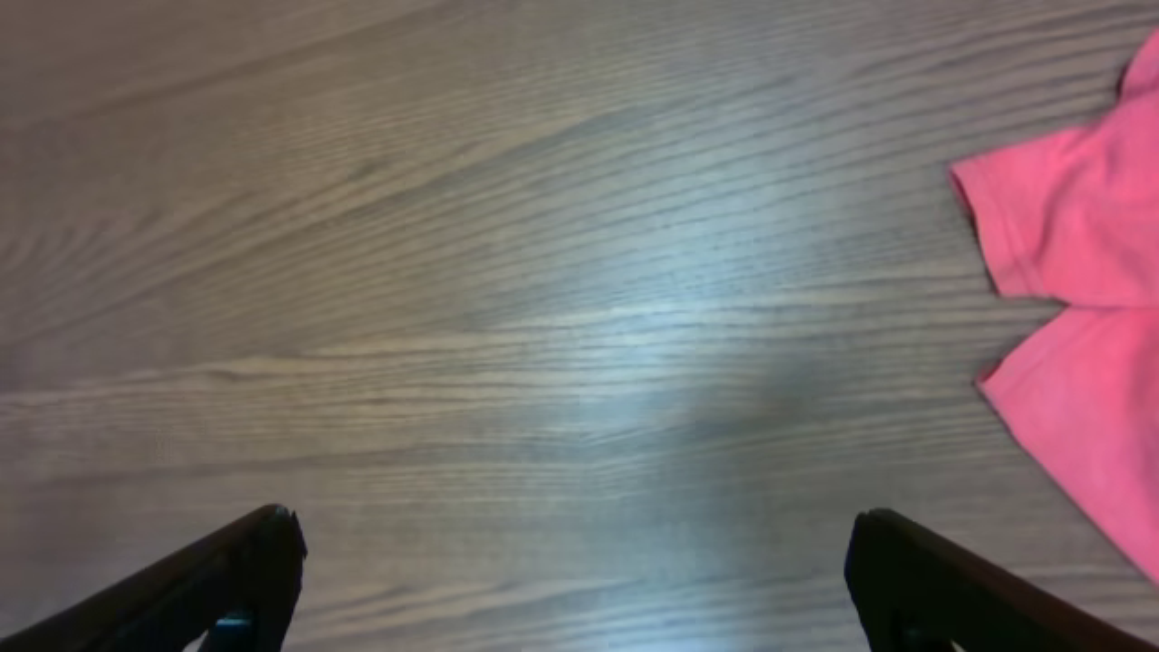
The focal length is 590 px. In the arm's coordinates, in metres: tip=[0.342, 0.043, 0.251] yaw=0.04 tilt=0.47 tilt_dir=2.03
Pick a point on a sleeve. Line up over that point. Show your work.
Sleeve: pixel (1060, 192)
Where the gripper would land: (665, 382)
Error right in the picture ≈ 0.199 m
Error up in the picture ≈ 0.103 m
Picture right, in the arm's axes = (cos(yaw), sin(yaw)) = (cos(0.04), sin(0.04)) = (0.999, 0.040)
Picture up, in the arm's axes = (-sin(yaw), cos(yaw)) = (-0.040, 0.999)
Move = error right × picture right + error up × picture up = 0.199 × (0.999, 0.040) + 0.103 × (-0.040, 0.999) = (0.195, 0.111) m
Target = tip + move = (0.342, 0.043) + (0.195, 0.111) = (0.537, 0.154) m
Length of the move = √(0.195² + 0.111²) = 0.224 m
Lined up before the move (within 0.02 m)? 0.224 ≥ 0.02, so no
